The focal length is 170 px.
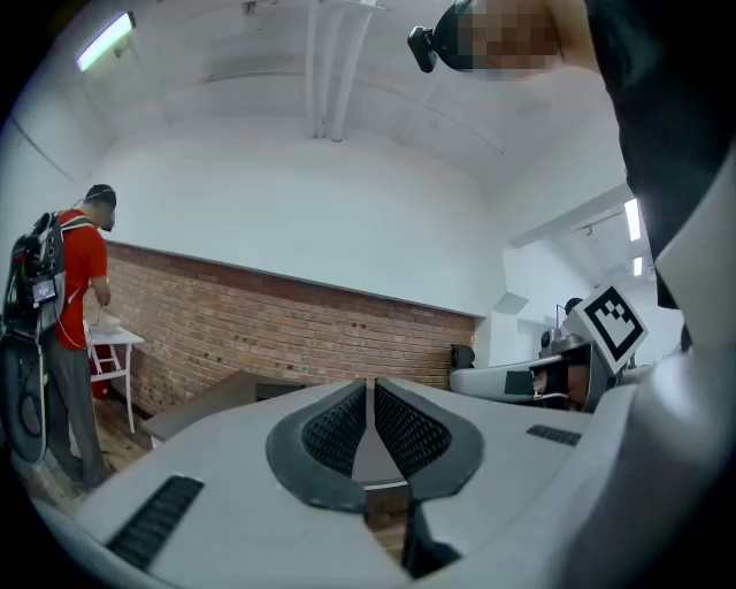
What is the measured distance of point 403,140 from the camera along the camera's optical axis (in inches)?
58.50

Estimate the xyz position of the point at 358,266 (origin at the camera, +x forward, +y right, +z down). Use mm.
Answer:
(1159, -71, -188)

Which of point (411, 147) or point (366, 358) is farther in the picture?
point (411, 147)

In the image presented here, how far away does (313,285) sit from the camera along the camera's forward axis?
119.0cm

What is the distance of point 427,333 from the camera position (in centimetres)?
136.0

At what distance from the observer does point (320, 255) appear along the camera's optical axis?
43.39 inches

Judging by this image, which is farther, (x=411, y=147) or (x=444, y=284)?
(x=411, y=147)

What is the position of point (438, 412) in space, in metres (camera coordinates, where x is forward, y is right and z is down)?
(0.061, 0.029, 0.049)

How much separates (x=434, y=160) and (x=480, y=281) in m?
1.465

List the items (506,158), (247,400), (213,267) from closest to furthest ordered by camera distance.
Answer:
(247,400) < (213,267) < (506,158)

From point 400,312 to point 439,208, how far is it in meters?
1.052

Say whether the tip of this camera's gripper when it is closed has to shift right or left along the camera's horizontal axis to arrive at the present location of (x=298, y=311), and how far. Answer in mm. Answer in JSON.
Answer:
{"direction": "left", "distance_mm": 487}

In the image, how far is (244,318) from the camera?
3.359 ft

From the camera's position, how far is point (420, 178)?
4.915 ft

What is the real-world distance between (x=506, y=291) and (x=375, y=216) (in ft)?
4.083

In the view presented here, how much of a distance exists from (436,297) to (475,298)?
43.6 centimetres

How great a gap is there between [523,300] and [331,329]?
173.4 centimetres

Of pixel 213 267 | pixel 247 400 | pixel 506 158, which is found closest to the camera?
pixel 247 400

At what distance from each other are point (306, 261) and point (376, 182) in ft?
3.039

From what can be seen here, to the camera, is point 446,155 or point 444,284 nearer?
point 444,284

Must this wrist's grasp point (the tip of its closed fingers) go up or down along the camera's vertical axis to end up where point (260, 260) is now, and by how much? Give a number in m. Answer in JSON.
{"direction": "up", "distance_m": 0.268}

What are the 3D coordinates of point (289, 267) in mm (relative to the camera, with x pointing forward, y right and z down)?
(1035, -503, -169)

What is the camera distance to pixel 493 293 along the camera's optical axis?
135.4 cm

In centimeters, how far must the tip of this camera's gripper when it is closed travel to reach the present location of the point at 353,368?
115.4

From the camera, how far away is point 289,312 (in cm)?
111.5

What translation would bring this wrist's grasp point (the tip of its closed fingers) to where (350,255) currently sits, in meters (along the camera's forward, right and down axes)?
(1.047, -0.134, -0.313)

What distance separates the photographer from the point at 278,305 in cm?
110.3
